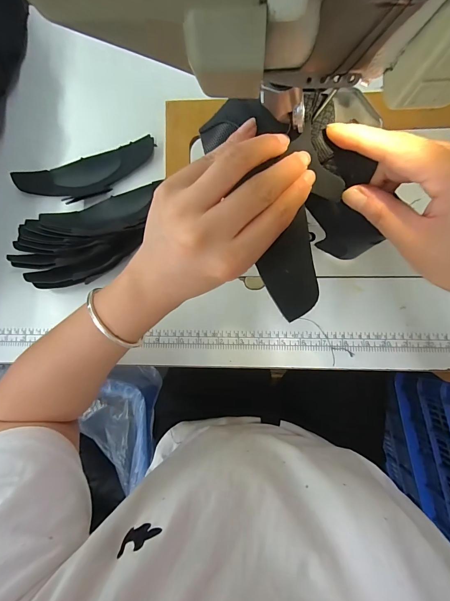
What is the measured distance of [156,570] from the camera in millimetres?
187

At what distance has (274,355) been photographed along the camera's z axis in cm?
36.7

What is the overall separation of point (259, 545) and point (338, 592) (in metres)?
0.056

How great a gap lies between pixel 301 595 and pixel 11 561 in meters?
0.183

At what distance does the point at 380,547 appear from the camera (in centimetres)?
21.1

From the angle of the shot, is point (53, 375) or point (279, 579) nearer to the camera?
point (279, 579)

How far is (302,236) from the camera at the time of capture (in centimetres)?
18.9

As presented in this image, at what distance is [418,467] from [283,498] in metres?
0.733

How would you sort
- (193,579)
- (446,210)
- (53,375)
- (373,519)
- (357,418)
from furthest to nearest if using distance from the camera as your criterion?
(357,418)
(53,375)
(373,519)
(193,579)
(446,210)

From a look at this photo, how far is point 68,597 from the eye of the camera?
169mm

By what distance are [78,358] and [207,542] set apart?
17.3 cm

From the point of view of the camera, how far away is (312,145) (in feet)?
0.642

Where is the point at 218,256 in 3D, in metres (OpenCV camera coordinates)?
(-0.003, -0.025, 0.167)

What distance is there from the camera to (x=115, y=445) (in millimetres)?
562

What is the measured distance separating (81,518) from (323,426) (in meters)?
0.415

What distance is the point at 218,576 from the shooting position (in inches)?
7.77

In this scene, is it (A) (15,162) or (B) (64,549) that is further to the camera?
(A) (15,162)

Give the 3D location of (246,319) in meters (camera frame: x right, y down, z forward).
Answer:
(0.027, 0.023, 0.375)

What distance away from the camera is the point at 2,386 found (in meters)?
0.275

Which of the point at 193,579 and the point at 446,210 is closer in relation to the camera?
the point at 446,210

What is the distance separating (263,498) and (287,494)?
2.2cm

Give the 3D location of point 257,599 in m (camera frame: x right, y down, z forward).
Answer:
(0.021, 0.192, 0.191)

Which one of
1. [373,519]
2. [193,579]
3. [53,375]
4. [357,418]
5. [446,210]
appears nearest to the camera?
[446,210]
